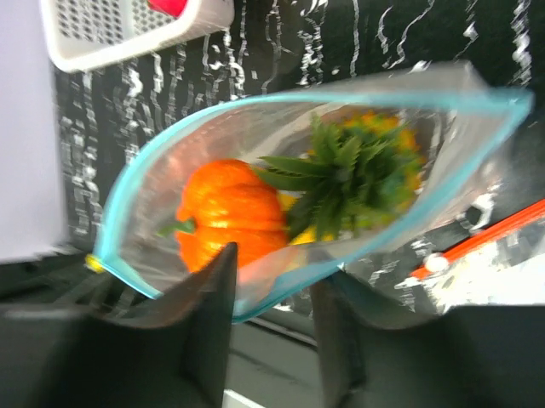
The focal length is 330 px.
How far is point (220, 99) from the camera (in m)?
0.430
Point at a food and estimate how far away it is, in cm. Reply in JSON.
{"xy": [227, 206], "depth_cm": 14.3}
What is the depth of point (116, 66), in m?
0.523
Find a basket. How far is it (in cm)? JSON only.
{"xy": [91, 34], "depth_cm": 45.1}
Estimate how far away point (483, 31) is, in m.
0.279
